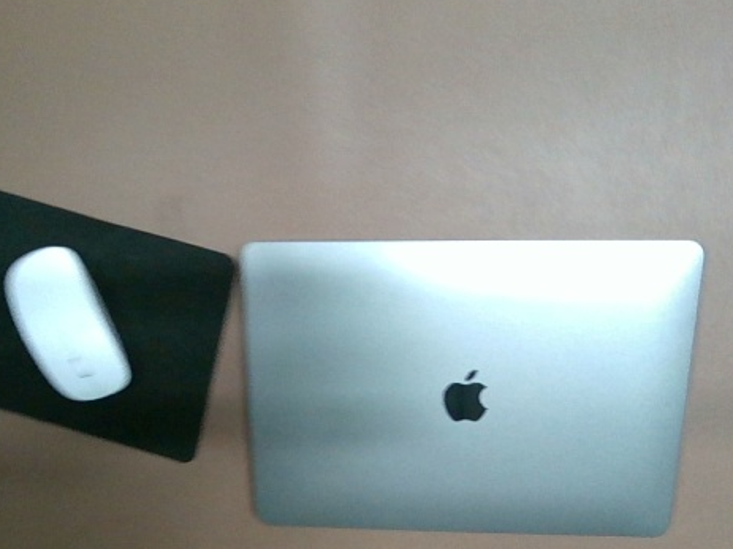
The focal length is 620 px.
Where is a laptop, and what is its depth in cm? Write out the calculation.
Pixel: (475, 386)
Edge pixels: (247, 388), (687, 388)
Span in pixels = 687 - 247 = 440 px
True span: about 30.5 cm
Depth = focal length * true span / span in pixels = 620 * 30.5 / 440 = 43.0 cm
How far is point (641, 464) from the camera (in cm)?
43.1
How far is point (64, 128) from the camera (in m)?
0.414
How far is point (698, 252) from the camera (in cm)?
39.5
